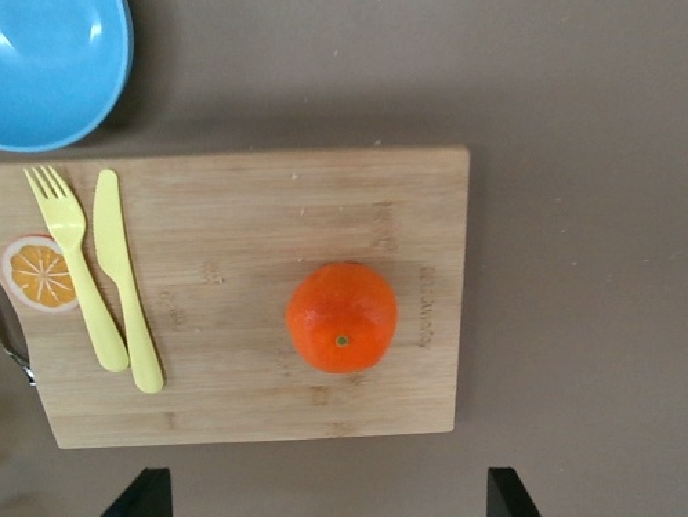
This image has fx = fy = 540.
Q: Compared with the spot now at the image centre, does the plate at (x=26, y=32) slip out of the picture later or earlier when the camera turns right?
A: Earlier.
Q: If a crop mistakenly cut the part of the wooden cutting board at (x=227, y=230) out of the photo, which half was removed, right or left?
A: Left.
